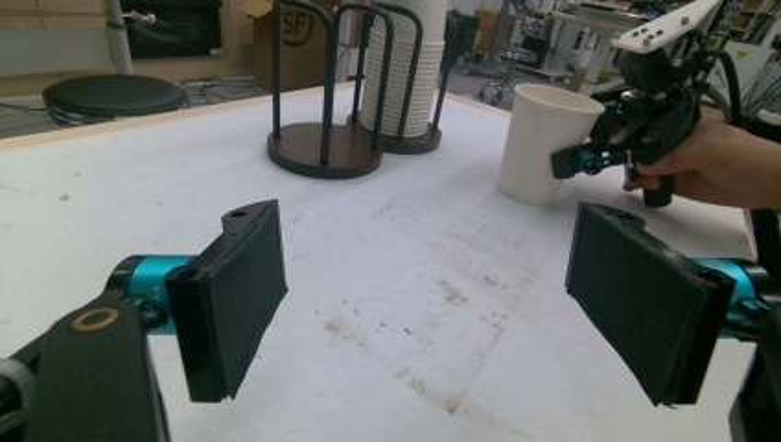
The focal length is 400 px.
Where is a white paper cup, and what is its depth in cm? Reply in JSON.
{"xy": [555, 113], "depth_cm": 31.6}
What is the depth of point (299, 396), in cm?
16.8
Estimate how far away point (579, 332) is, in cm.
22.7
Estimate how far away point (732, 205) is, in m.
0.35
